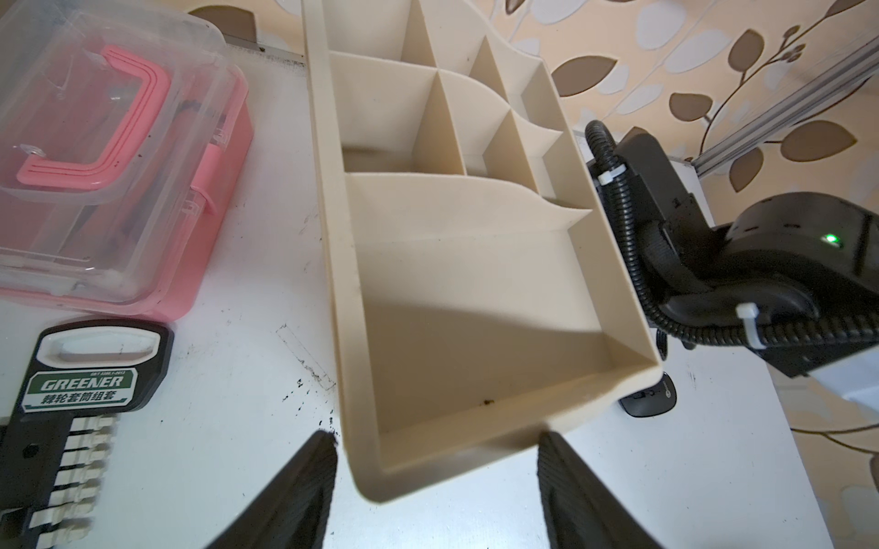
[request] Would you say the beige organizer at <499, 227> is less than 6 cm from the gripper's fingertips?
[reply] no
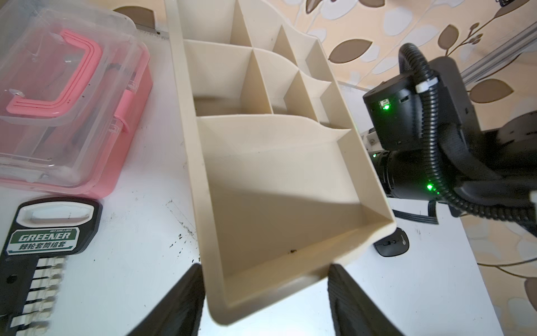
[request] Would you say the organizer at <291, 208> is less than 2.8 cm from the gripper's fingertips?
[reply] no
